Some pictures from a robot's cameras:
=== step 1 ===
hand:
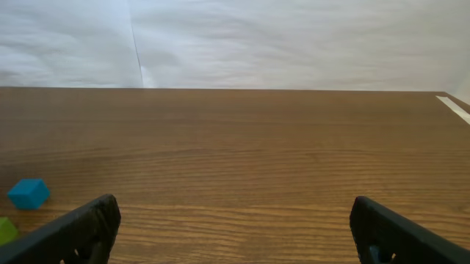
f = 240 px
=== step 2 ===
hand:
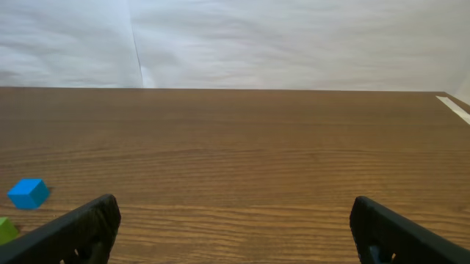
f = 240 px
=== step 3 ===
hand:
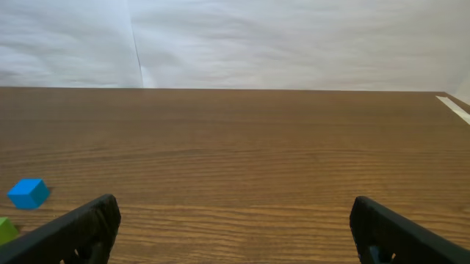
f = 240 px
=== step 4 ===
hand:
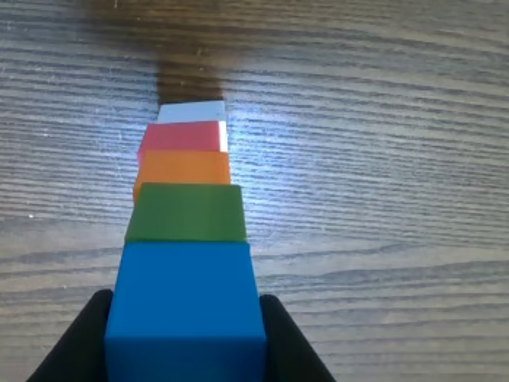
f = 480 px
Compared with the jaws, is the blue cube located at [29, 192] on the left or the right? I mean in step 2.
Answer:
Left.
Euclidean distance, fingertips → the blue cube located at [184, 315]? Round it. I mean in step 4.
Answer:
Close to 2 cm.
